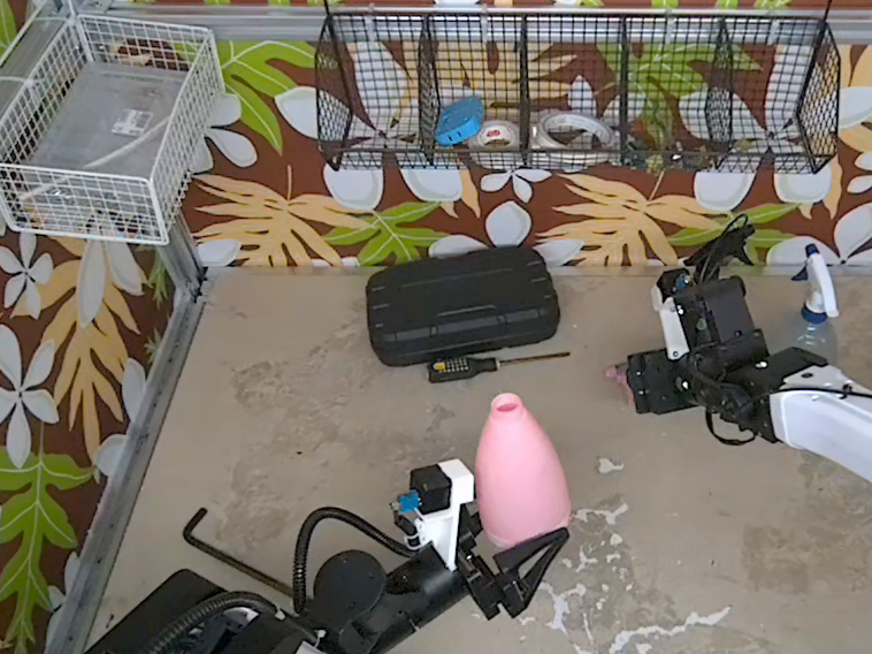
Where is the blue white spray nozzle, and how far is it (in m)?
(818, 276), 0.982 m
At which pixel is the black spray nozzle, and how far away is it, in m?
(704, 263), 1.049 m
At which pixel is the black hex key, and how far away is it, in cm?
(201, 545), 95.8 cm
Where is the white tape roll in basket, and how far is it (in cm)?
(567, 128), 100.1 cm
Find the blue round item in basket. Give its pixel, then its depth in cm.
(458, 123), 96.1 cm
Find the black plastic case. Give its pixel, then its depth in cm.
(430, 308), 110.2 cm
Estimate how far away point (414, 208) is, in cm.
118.9
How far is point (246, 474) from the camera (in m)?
1.025
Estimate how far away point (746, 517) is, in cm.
98.6
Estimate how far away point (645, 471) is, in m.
1.018
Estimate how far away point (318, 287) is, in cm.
124.6
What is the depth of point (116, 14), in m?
0.935
